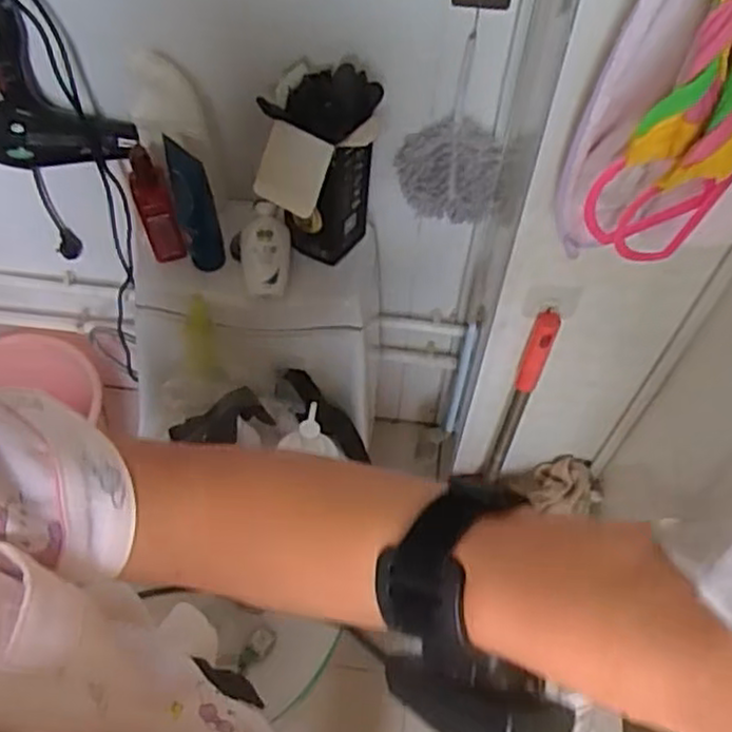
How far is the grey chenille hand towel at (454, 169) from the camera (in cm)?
97.2
